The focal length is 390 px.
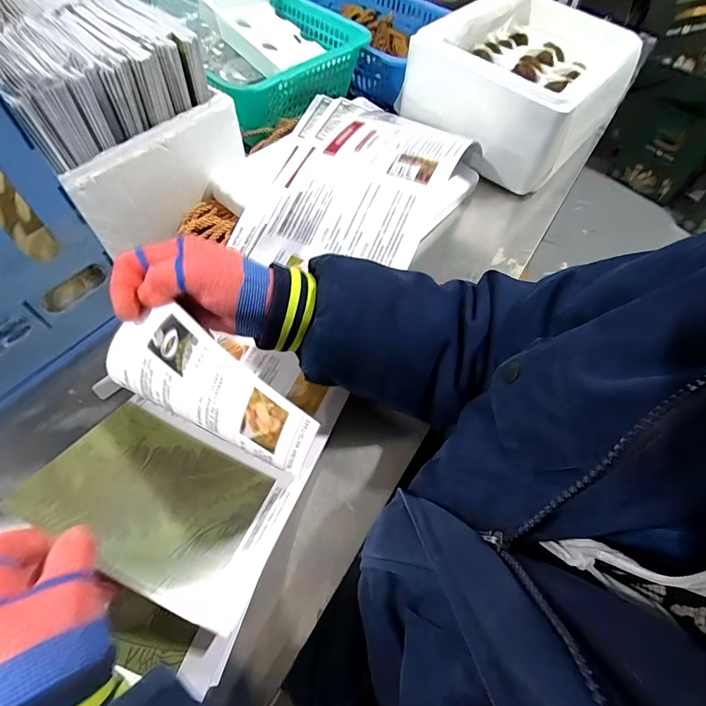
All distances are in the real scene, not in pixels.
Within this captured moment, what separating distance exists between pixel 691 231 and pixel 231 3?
5.873 ft

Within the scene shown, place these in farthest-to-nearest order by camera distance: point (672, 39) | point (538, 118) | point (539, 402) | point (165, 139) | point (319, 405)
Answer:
point (672, 39) → point (538, 118) → point (165, 139) → point (319, 405) → point (539, 402)

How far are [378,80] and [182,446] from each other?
2.125ft

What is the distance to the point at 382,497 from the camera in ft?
1.146

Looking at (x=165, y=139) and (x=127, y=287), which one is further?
(x=165, y=139)

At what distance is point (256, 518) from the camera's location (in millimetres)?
317

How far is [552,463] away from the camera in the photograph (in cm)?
20.6

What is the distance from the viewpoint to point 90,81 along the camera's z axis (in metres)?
0.371

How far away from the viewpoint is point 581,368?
19.0 cm

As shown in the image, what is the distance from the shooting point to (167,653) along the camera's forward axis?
27.3 centimetres

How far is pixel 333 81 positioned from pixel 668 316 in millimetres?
617

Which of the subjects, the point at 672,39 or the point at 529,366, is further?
the point at 672,39

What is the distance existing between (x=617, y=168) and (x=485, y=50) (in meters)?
1.411

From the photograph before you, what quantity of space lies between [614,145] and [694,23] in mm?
377

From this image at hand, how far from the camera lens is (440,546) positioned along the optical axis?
0.612 ft

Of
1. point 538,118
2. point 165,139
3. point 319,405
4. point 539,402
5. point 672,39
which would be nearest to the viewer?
point 539,402

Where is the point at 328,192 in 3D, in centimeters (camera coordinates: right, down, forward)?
(-2.5, -17.8, 45.0)

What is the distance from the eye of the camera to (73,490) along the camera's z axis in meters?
0.271

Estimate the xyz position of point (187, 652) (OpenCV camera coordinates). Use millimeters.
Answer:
(-117, 214, 273)

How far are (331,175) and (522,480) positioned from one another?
0.381m

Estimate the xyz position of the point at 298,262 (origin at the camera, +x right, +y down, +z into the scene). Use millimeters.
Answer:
(-57, -97, 436)

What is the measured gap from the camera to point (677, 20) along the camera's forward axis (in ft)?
4.289

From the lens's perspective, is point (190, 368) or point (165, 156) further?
point (165, 156)
